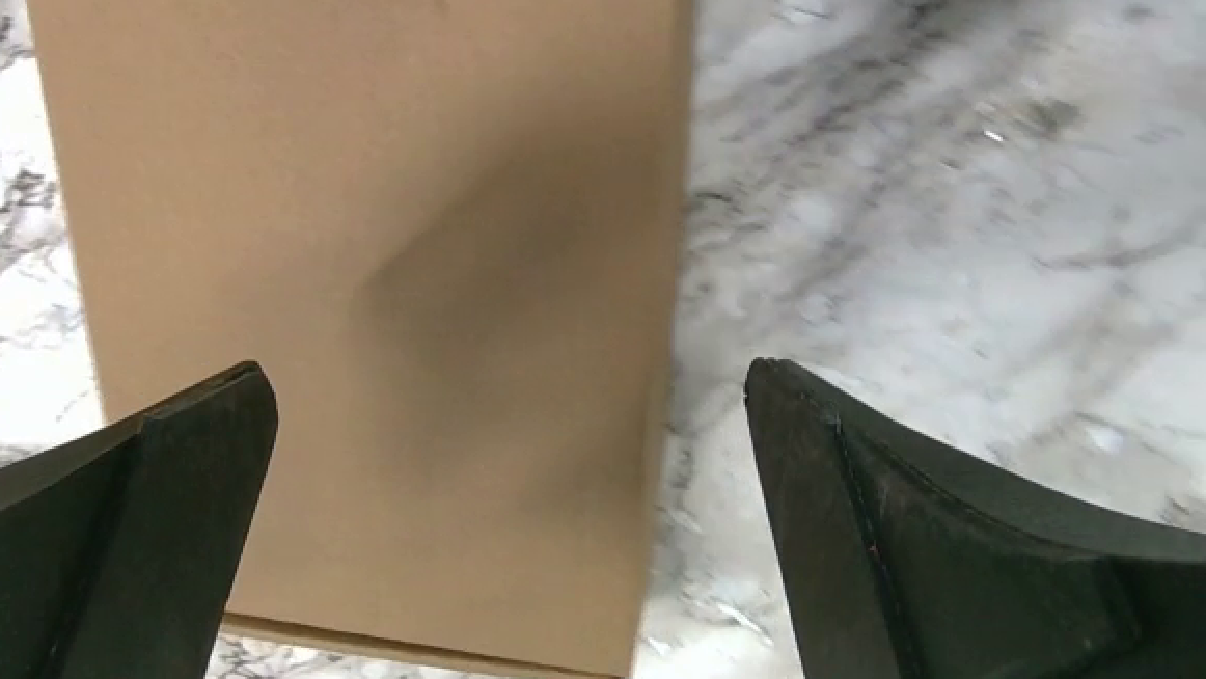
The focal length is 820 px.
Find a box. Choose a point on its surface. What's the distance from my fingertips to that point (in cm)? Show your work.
Where the fingertips would meet: at (509, 378), depth ≈ 14.9 cm
Box: at (360, 17), depth ≈ 15.2 cm
Ahead = object depth - fingertip depth = 15.2 - 14.9 = 0.3 cm
Right of the fingertips ≈ -2.8 cm
Down from the fingertips ≈ -6.7 cm
Distance = √(ahead² + right² + down²) = √(0.3² + (-2.8)² + (-6.7)²) = 7.3 cm
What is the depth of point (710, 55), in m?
0.176
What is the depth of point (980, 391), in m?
0.190
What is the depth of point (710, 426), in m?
0.205
